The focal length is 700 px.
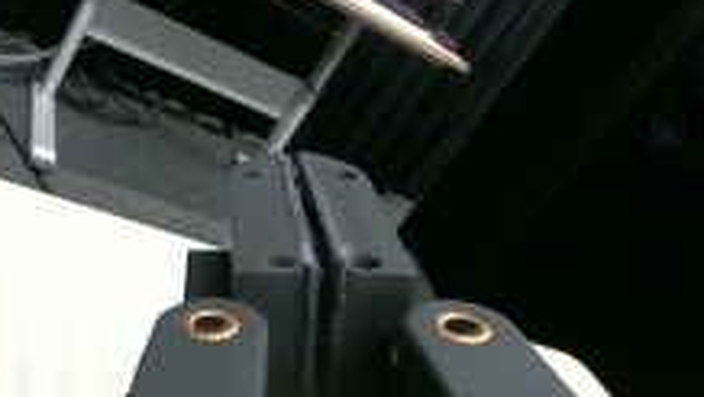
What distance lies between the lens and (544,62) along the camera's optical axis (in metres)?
1.67

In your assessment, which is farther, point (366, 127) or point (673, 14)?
point (366, 127)

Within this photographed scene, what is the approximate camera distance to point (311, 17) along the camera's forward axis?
2.30 m

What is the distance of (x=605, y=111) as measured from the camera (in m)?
1.76

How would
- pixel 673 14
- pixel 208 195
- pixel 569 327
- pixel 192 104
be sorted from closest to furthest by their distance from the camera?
1. pixel 673 14
2. pixel 569 327
3. pixel 208 195
4. pixel 192 104

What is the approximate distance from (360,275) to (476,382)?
0.02 metres

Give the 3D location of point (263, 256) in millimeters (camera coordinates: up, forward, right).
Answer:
(-7, 84, -11)

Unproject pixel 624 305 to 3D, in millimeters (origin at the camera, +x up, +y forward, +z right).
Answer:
(-243, 1759, 615)

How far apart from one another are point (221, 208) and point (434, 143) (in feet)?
3.63

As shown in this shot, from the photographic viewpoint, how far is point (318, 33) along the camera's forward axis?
237.7 cm

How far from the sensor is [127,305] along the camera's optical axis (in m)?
0.43

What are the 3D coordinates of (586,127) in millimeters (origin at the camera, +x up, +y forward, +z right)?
(172, 1780, 544)

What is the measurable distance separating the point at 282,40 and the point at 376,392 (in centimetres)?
234.7

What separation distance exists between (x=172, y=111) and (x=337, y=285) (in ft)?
8.29

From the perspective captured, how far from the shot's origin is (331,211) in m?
0.09

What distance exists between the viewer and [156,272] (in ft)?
1.55

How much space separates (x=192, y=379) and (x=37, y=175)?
1.78 m

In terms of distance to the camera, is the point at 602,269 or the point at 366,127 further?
the point at 366,127

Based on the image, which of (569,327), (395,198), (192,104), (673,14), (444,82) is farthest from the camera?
(395,198)

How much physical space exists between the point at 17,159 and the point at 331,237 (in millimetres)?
1798

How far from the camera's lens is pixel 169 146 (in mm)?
2248

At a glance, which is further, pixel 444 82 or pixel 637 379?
pixel 444 82

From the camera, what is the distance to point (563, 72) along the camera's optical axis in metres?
1.70
